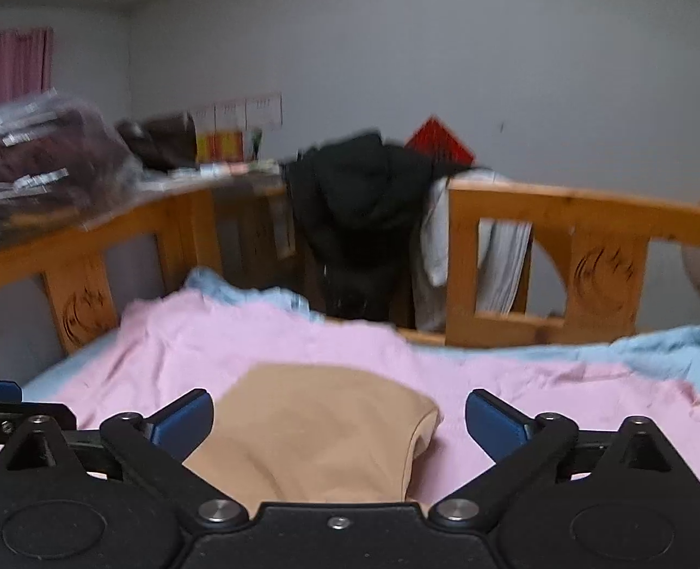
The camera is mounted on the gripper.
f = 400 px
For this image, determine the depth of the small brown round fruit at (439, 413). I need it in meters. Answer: Not found.
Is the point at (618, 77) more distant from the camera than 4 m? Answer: No.
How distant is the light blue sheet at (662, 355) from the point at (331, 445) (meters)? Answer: 0.486
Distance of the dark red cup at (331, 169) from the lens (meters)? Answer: Not in the image.
